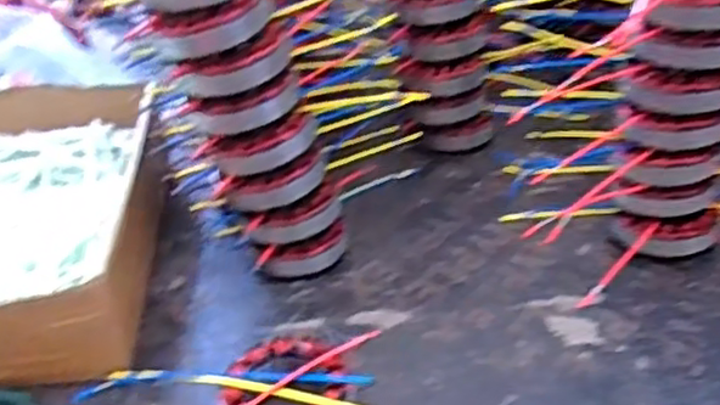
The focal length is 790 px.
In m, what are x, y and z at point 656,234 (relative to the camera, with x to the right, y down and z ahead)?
(0.238, 0.026, 0.623)

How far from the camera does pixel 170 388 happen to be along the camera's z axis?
0.548m

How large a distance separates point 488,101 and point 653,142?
0.722 ft

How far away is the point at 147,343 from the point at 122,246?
0.084 m

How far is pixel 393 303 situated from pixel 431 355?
6.2 centimetres

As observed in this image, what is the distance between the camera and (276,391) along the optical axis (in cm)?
49.7

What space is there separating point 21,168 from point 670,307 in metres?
0.571

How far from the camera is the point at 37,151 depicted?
0.759m

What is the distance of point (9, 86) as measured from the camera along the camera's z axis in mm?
799

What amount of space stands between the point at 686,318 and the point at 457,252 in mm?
189

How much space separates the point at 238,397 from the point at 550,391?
8.28 inches

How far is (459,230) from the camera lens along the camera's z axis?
686 millimetres

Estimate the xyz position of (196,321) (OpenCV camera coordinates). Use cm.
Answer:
(-12.8, 9.5, 62.0)

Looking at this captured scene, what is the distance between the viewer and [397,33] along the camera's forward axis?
0.717m

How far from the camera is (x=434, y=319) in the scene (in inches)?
23.41

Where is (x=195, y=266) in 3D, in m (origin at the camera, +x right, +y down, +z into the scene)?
(-0.138, 0.056, 0.669)

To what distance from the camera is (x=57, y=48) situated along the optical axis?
758mm

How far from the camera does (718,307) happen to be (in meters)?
0.576
